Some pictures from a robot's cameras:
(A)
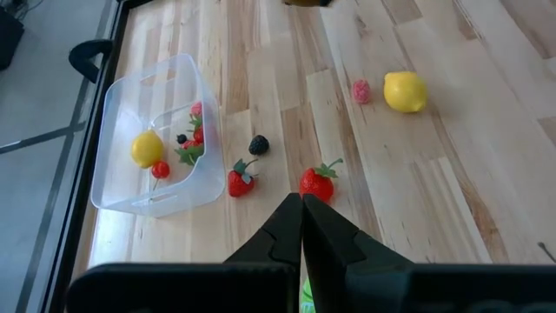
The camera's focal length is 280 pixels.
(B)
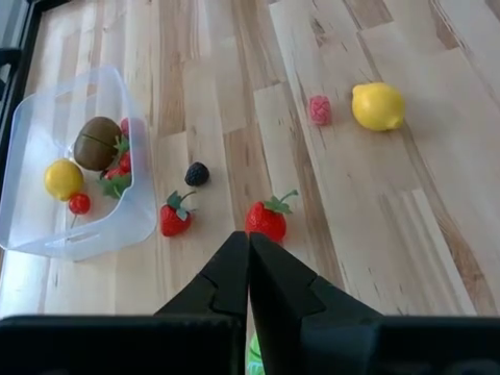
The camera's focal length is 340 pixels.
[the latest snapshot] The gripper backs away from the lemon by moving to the right.
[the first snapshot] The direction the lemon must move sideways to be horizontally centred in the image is left.
